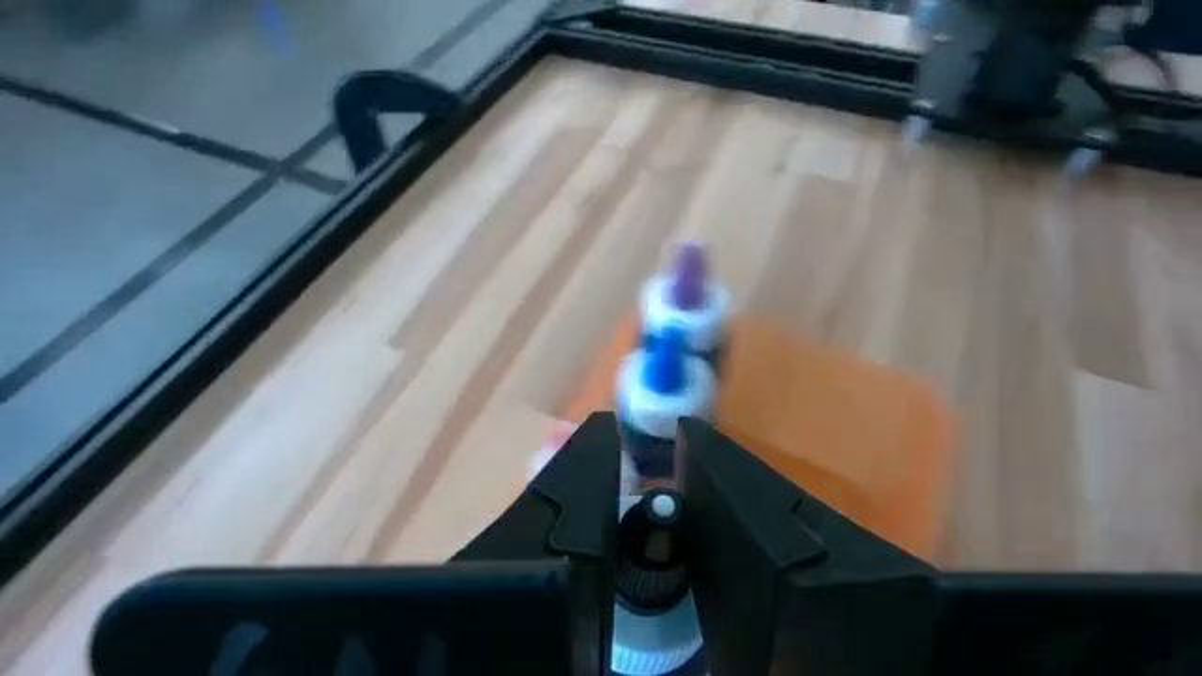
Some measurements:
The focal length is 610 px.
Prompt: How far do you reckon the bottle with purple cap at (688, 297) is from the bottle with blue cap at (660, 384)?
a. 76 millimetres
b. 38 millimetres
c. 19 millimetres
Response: b

